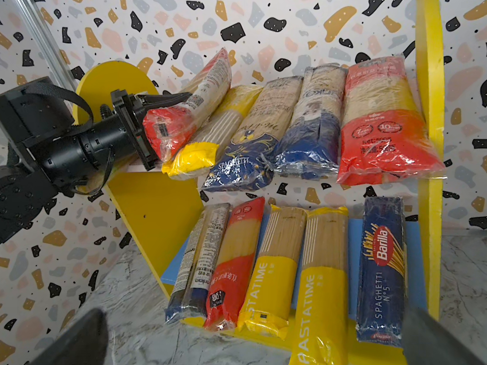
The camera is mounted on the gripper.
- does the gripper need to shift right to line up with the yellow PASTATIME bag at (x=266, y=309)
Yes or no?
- yes
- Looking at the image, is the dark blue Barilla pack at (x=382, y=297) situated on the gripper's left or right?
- right
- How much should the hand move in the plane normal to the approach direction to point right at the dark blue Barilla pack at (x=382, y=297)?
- right 18.0 cm / down 27.0 cm
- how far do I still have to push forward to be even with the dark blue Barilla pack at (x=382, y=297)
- 22.3 cm
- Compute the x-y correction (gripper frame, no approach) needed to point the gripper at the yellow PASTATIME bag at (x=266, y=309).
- right 2.1 cm / down 32.5 cm
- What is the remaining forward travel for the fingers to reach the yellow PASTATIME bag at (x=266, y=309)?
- 25.1 cm
